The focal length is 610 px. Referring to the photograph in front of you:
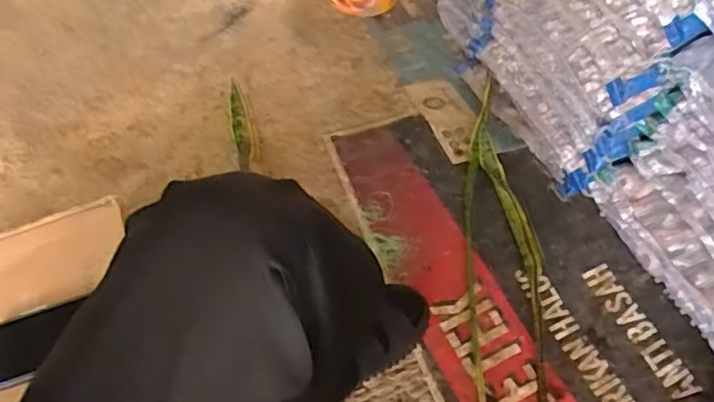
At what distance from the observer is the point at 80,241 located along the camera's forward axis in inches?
31.31

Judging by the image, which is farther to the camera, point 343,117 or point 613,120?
point 343,117

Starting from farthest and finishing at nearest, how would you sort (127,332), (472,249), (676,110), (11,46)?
(11,46) → (472,249) → (676,110) → (127,332)

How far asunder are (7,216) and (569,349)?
82.3 cm

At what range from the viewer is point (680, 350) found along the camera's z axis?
780 millimetres

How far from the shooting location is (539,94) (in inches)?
35.37

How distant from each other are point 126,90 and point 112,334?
2.623ft

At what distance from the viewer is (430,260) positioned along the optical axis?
0.848 metres

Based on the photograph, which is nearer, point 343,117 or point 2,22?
point 343,117

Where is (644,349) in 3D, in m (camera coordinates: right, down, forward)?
(0.384, 0.199, 0.784)

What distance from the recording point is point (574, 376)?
0.761 meters

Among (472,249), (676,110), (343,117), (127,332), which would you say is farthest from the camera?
(343,117)

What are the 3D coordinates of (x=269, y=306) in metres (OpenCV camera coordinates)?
(-0.050, 0.062, 0.368)

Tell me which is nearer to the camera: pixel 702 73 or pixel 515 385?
pixel 702 73

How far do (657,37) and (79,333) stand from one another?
0.635 meters

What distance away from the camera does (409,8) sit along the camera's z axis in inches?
46.45

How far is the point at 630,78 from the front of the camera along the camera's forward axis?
68.8 cm

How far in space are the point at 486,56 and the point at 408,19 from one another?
26.6 centimetres

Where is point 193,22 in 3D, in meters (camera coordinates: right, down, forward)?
(-0.297, -0.330, 1.168)

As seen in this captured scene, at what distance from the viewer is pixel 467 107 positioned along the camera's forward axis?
3.401 feet

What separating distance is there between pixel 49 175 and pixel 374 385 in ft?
1.954

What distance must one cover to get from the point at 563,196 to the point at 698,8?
35.6 centimetres

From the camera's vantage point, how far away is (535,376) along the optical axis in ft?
2.501
